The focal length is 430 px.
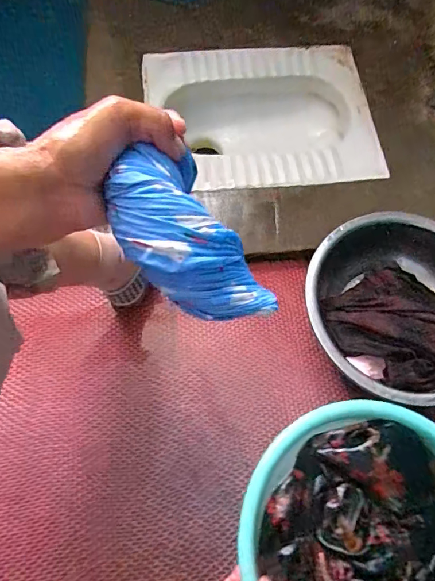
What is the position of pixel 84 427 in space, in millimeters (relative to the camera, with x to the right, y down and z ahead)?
(-213, 218, 729)

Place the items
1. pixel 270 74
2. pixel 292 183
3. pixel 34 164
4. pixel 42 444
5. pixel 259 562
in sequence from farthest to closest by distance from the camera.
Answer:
pixel 270 74
pixel 292 183
pixel 42 444
pixel 259 562
pixel 34 164

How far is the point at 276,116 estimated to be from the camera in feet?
3.118

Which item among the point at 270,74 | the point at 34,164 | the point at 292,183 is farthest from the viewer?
the point at 270,74

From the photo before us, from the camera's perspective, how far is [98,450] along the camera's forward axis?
715 mm

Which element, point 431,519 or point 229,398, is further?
point 229,398

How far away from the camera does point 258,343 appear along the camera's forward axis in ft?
2.530

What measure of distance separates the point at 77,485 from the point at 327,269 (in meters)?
0.538

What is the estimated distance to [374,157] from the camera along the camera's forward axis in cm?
83.7

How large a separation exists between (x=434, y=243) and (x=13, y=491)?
77.8 centimetres

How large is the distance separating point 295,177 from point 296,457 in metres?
0.513

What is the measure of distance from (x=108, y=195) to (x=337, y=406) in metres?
0.438

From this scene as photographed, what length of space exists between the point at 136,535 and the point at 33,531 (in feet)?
0.478

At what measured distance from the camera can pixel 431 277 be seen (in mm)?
741

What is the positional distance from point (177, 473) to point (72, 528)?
0.162 metres

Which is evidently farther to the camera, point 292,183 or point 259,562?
point 292,183

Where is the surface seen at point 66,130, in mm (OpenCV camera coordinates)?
(-92, -98, 264)

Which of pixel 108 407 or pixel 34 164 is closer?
pixel 34 164

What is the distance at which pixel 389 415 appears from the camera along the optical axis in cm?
57.9

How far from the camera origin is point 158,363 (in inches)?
29.88

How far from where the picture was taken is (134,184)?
0.899ft

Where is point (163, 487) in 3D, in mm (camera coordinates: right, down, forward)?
(-80, 299, 689)

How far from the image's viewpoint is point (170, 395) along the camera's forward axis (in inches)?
29.23
